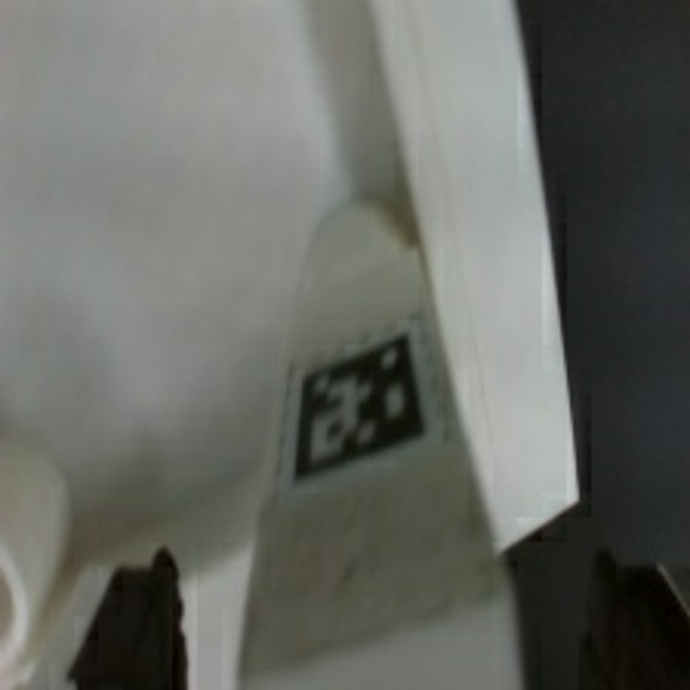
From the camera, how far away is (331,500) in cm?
6.9

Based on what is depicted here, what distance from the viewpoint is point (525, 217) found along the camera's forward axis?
11.3 centimetres

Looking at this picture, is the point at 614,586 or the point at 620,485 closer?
the point at 614,586

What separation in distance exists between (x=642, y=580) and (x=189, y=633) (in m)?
0.114

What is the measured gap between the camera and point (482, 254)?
11.5cm

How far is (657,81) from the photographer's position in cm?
13.7

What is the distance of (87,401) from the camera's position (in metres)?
0.148

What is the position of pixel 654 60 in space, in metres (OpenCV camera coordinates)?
(0.084, -0.044, 0.135)

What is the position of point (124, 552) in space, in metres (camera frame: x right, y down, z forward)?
(-0.073, 0.039, 0.157)

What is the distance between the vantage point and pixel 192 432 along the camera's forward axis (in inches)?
5.98

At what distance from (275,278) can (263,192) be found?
1.5 cm

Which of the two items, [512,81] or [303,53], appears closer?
[512,81]

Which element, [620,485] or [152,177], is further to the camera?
[620,485]

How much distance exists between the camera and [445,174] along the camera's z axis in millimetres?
110

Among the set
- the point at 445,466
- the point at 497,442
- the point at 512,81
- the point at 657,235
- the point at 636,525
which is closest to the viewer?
the point at 445,466

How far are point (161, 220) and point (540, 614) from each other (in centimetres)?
14.9

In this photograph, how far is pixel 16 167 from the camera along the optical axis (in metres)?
0.131

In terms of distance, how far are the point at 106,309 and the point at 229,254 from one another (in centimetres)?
3.7

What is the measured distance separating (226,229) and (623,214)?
0.381 ft

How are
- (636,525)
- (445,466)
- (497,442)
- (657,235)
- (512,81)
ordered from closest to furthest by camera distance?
(445,466) → (512,81) → (497,442) → (657,235) → (636,525)

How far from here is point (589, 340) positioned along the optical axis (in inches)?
6.04

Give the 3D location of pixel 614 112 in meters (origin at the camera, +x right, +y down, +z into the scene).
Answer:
(0.075, -0.036, 0.138)

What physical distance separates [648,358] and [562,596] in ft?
0.184
